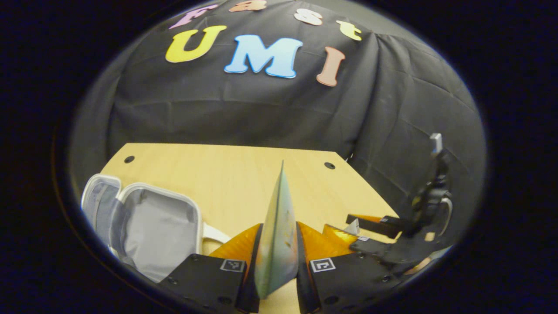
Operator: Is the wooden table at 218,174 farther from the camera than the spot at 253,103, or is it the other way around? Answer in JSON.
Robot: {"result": "spot at 253,103"}
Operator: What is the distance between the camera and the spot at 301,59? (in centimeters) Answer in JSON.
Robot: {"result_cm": 65.9}
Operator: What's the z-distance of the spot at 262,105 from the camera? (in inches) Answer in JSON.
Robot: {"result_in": 30.3}
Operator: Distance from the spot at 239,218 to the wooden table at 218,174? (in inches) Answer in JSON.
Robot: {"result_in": 8.2}
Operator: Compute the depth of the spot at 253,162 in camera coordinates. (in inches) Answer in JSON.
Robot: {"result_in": 22.7}
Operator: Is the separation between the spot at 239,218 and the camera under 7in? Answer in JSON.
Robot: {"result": false}
